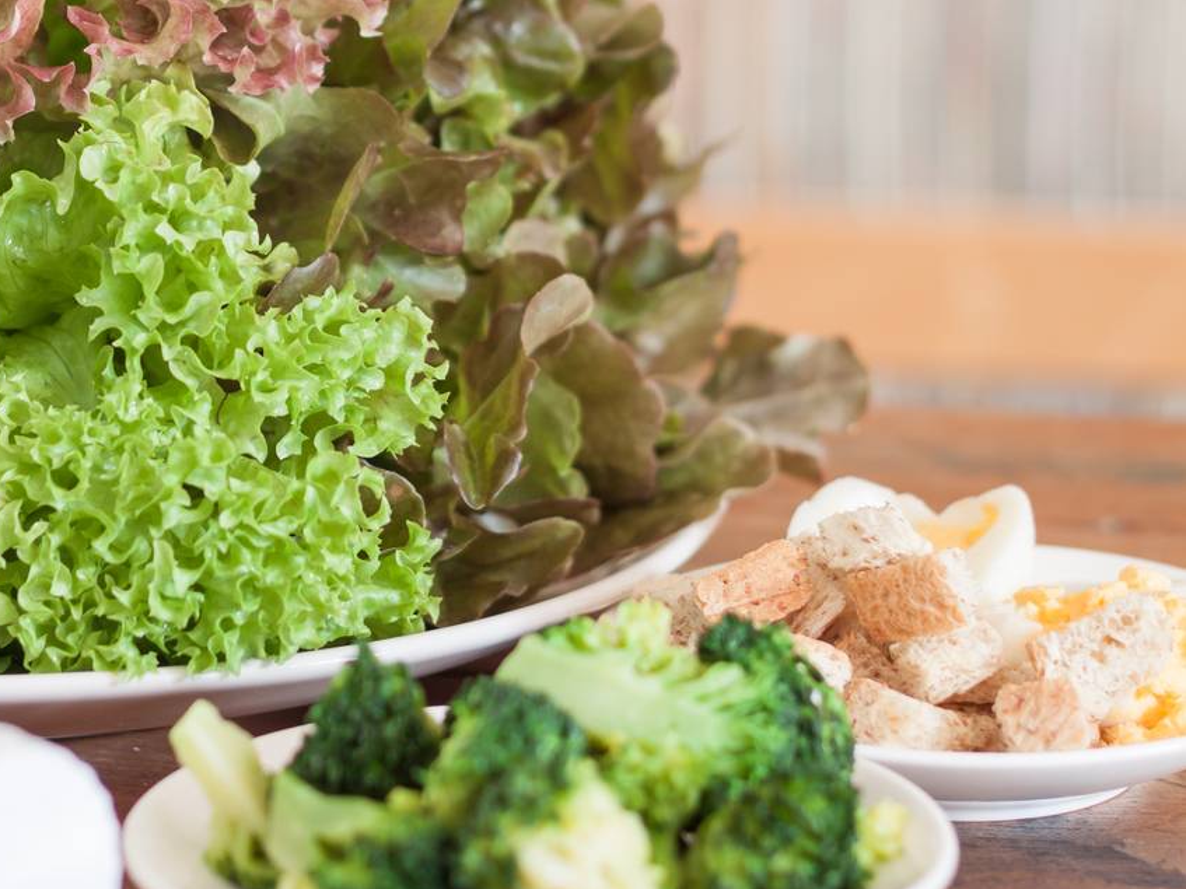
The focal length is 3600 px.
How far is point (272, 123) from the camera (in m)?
0.641
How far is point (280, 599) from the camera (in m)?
0.595
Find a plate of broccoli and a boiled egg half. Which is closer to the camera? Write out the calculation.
Plate of broccoli: at (543, 835), depth ≈ 47.4 cm
Boiled egg half: at (957, 525), depth ≈ 66.8 cm
Compare the depths: 47.4 < 66.8
Closer: plate of broccoli
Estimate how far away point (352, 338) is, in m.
0.609
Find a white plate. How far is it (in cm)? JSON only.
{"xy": [273, 682], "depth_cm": 59.9}
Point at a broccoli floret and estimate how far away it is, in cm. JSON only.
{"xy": [685, 710], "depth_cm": 50.5}
